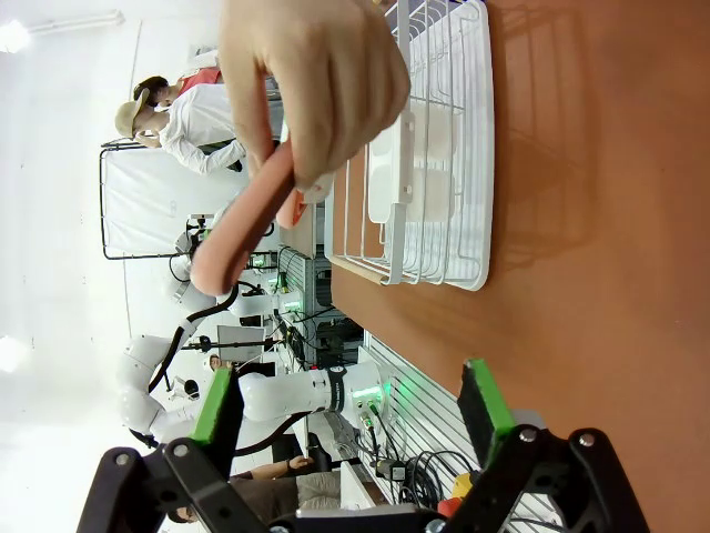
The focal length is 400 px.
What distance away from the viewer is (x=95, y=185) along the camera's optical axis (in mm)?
3117

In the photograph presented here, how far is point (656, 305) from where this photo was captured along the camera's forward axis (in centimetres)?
28.6

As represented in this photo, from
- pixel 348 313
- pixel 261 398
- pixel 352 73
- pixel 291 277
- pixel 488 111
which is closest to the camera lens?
pixel 352 73

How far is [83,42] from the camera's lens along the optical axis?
2.941 meters

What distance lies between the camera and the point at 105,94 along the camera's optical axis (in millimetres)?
3095

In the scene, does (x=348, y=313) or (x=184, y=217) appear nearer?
(x=348, y=313)

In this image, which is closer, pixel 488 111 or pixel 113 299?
pixel 488 111

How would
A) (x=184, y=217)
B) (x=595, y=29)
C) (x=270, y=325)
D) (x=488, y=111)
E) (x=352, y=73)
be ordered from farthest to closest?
(x=184, y=217) > (x=270, y=325) > (x=488, y=111) > (x=595, y=29) > (x=352, y=73)

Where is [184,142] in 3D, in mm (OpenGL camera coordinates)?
(-829, 637, -1760)

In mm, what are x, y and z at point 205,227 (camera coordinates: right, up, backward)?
(-423, 133, -1077)

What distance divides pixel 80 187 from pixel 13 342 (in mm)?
1714

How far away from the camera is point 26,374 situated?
296.7 centimetres

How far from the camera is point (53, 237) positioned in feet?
9.838

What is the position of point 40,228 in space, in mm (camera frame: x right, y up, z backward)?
(-2964, 434, -2938)

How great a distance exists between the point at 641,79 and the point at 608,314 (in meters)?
0.232

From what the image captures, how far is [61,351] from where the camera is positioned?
3.114m

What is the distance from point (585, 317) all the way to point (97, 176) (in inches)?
154.27

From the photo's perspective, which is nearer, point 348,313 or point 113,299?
point 348,313

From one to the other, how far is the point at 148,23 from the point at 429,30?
4.080 meters

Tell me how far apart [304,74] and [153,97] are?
213.9 centimetres

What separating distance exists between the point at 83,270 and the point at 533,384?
3836 mm

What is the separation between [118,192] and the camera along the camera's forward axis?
122.61 inches

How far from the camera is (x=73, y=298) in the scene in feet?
10.240
